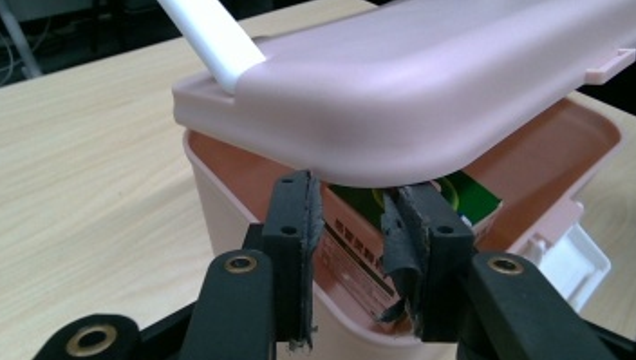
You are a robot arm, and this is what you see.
Operator: At which pixel can you see the packet, and how far away, in mm? Answer in JSON.
Robot: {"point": [465, 199], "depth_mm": 245}
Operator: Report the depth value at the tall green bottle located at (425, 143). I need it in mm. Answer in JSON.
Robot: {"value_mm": null}
Operator: How far does point (60, 125) lie from the point of view of this shot? I need it in mm. Answer in JSON.
Robot: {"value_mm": 403}
